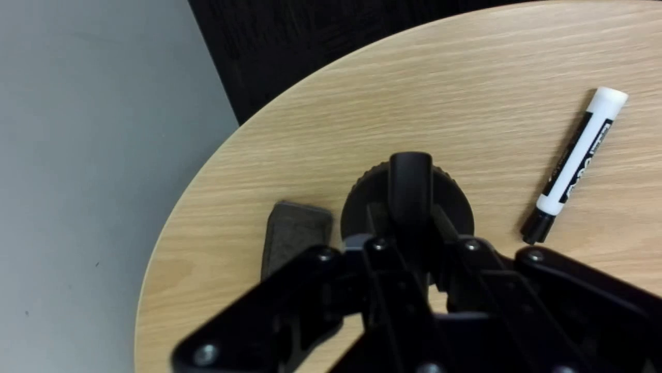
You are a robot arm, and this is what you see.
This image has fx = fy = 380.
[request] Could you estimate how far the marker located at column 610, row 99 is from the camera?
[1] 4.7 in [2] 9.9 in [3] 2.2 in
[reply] 2
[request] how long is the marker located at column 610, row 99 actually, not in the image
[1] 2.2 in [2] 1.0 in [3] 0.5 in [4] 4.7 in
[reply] 4
